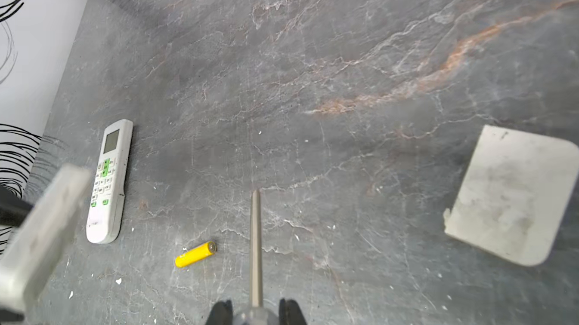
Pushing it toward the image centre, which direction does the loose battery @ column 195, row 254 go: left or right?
right
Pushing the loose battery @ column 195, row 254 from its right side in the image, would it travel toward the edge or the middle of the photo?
the edge
